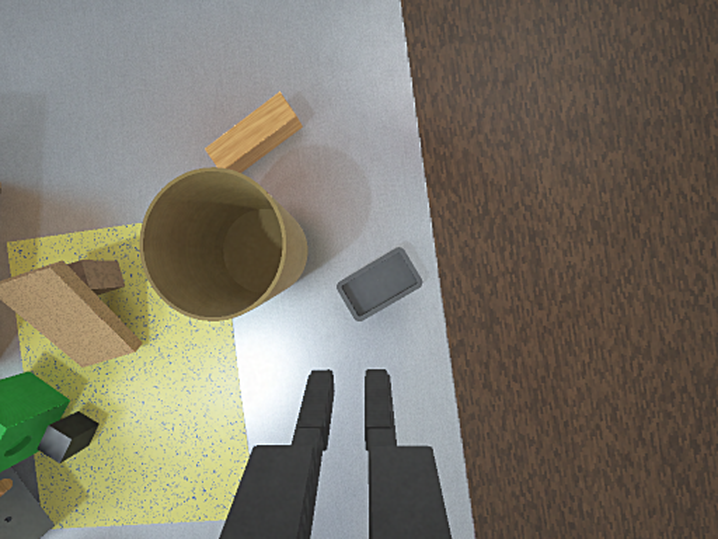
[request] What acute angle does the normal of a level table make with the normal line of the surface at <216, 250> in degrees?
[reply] 82
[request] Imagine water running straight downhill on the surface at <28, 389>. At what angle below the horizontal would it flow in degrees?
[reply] 90
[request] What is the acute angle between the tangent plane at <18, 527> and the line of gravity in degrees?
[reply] 0
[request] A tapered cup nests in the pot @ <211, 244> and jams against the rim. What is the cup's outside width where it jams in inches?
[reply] 5
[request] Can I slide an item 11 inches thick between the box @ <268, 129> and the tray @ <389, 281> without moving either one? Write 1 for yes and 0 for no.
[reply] 0
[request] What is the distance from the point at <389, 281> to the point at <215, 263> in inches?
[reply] 8
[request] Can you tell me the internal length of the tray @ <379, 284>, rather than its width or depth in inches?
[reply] 3
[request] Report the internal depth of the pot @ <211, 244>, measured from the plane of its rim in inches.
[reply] 4
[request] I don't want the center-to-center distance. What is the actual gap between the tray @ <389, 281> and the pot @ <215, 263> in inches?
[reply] 2
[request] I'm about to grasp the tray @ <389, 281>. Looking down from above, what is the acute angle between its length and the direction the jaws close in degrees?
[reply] 30
